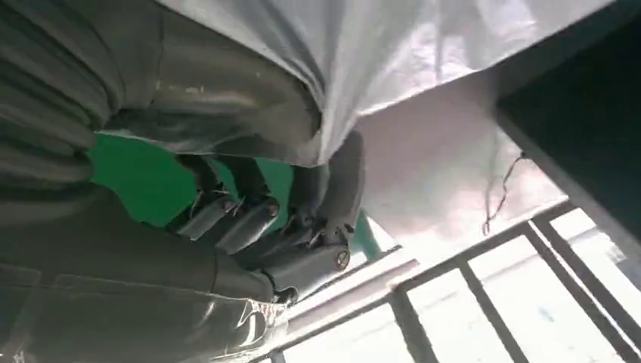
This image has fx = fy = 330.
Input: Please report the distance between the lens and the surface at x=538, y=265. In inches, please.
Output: 103.4 inches.
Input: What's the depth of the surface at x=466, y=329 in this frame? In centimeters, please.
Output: 256.6 centimeters.
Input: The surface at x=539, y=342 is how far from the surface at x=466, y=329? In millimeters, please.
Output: 488 millimeters.
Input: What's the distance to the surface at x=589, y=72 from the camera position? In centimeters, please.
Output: 27.1 centimeters.
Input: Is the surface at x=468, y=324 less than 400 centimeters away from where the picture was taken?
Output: Yep.
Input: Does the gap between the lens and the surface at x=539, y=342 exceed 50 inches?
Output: Yep.
